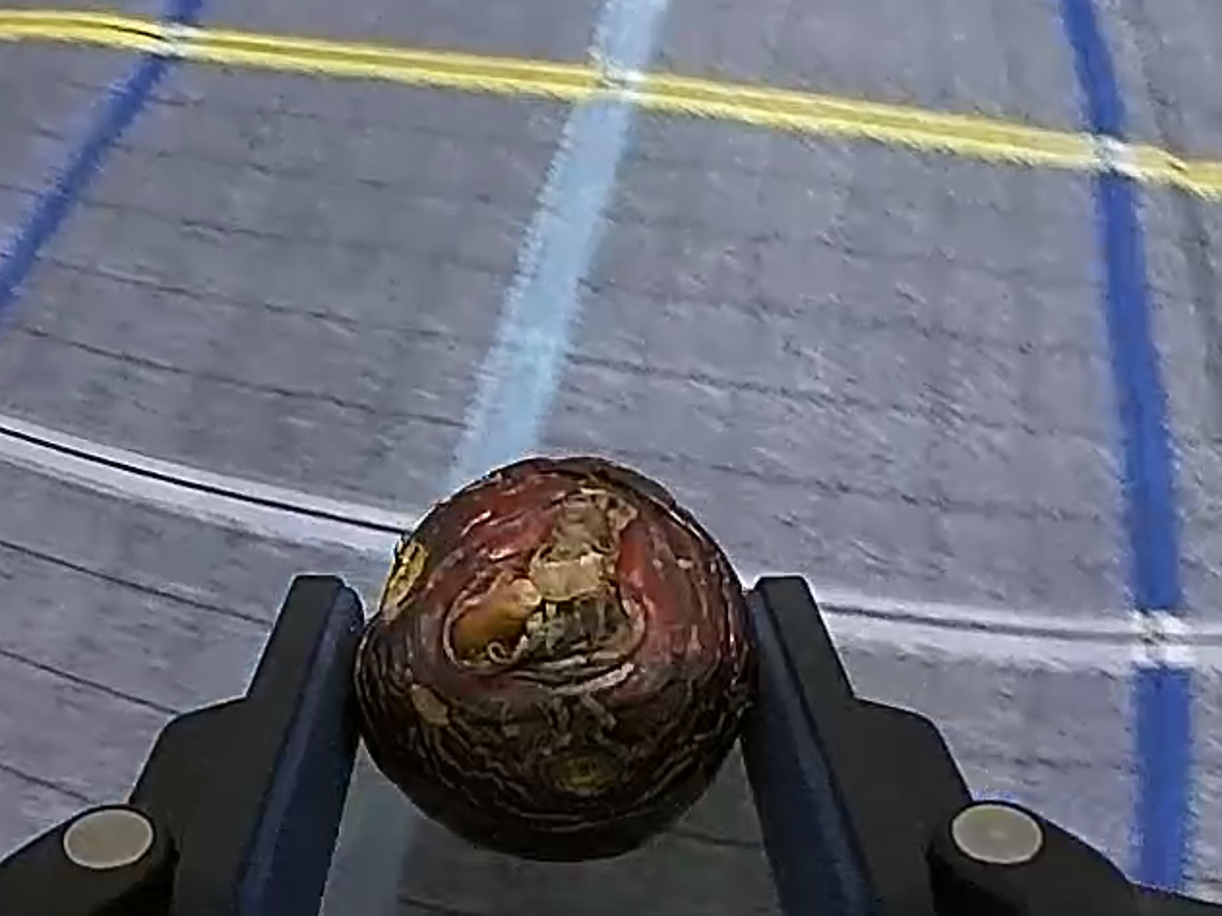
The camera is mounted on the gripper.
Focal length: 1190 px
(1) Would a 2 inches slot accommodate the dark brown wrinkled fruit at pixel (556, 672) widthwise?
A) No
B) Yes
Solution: B
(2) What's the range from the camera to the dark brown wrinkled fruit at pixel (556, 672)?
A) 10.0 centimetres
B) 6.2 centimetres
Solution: A
